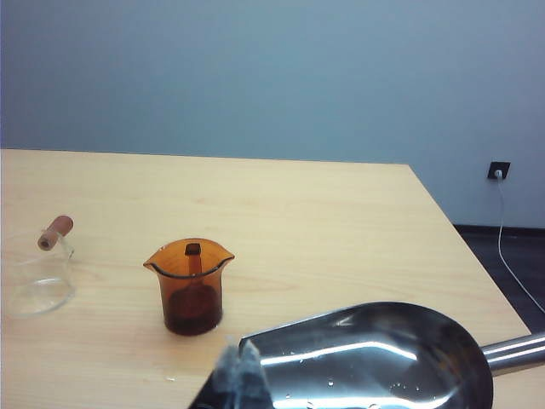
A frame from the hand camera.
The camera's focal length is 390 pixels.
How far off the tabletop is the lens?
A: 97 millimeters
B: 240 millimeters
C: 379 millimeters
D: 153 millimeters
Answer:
B
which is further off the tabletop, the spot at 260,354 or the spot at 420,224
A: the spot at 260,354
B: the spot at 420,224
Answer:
A
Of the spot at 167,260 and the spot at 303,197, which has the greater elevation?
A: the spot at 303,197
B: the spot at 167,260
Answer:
B
